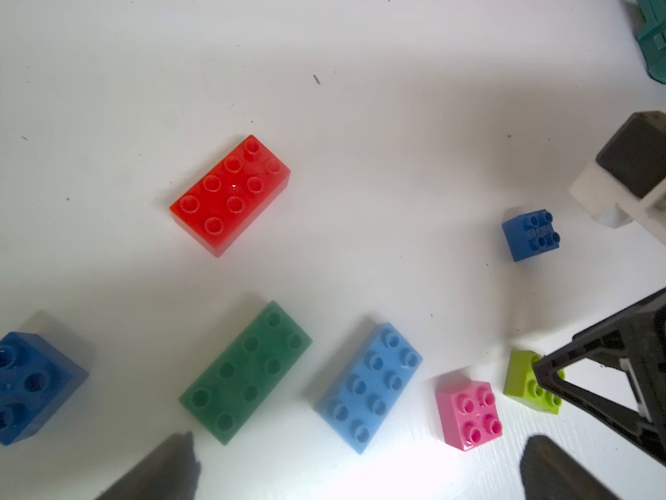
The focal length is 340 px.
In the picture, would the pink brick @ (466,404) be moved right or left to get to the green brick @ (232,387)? left
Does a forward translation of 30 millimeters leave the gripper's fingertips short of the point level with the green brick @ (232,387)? yes
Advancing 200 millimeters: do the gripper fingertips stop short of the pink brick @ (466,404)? no
